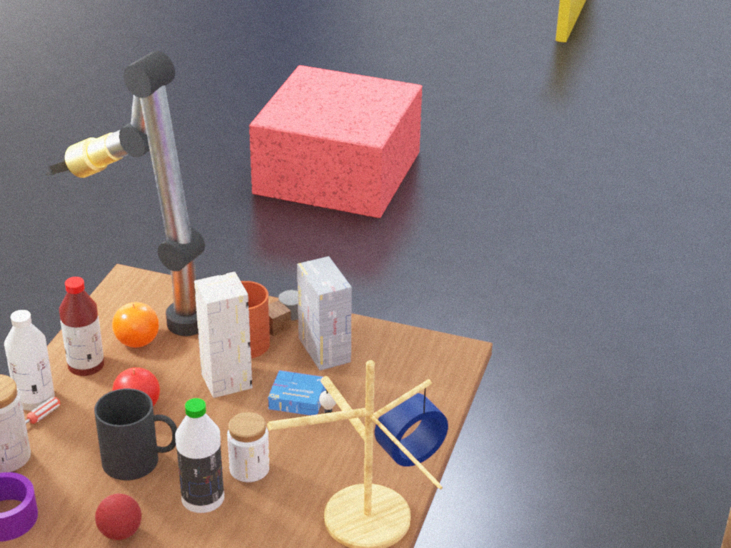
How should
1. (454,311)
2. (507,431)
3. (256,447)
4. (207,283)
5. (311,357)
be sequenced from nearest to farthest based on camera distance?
(256,447) → (207,283) → (311,357) → (507,431) → (454,311)

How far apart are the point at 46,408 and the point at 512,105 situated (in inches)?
103.18

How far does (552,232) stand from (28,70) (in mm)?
1981

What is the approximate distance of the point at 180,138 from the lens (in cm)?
423.2

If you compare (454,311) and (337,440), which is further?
(454,311)

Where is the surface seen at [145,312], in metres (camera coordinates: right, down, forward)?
(-0.381, 0.066, 2.292)

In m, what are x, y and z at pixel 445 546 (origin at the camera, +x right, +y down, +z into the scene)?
(0.172, 0.583, 2.824)

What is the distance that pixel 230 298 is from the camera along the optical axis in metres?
2.11

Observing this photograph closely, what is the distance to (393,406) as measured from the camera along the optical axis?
1882 millimetres

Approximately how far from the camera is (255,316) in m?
2.25

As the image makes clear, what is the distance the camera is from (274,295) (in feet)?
11.65

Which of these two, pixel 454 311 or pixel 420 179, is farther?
pixel 420 179

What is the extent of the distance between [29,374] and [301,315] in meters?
0.47

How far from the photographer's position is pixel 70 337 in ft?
7.25

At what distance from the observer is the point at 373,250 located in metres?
3.73

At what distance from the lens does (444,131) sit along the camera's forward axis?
4292mm

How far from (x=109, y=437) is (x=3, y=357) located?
1.42 meters
